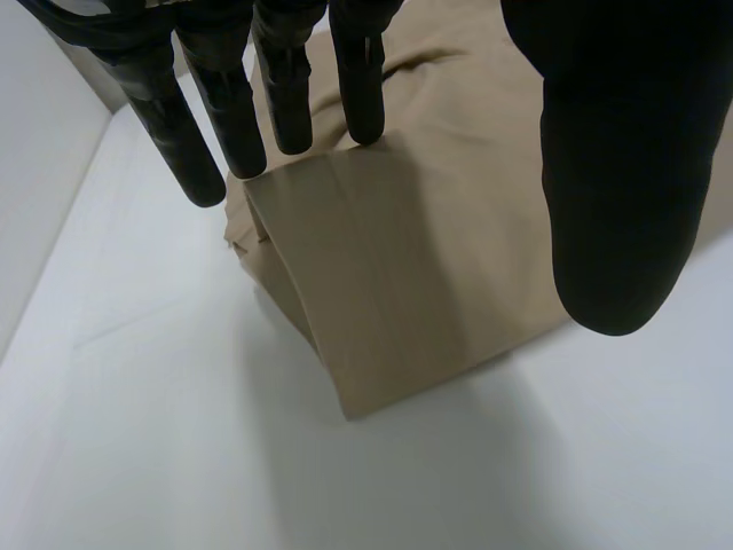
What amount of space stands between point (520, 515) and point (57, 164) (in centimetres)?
57.1

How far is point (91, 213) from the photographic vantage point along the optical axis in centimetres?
45.8

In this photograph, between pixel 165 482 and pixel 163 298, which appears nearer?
pixel 165 482

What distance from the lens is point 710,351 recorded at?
212 millimetres

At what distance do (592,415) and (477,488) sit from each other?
0.209 feet

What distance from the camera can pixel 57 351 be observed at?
1.090 ft

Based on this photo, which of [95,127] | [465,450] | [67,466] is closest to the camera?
[465,450]

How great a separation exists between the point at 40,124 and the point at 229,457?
1.582 feet

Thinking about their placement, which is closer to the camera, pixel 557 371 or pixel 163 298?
pixel 557 371

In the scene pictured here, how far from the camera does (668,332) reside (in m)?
0.221

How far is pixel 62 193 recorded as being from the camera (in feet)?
1.617

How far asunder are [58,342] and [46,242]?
15.4 cm

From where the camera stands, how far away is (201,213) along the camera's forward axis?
1.280ft

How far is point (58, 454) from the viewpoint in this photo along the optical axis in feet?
0.895

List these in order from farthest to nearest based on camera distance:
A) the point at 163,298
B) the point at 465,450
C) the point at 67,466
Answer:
the point at 163,298 > the point at 67,466 > the point at 465,450

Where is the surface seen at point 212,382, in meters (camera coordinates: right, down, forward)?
(-0.095, 0.063, 0.275)

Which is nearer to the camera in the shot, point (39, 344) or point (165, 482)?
point (165, 482)

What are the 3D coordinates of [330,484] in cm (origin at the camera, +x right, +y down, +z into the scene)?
(-1.8, 10.1, 22.0)

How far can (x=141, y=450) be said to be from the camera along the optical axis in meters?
0.259

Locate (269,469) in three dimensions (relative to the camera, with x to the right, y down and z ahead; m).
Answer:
(-0.051, 0.099, 0.233)

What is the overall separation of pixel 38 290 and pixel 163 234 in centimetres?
12.4

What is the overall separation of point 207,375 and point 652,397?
9.54 inches

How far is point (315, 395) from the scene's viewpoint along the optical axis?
25.1 centimetres
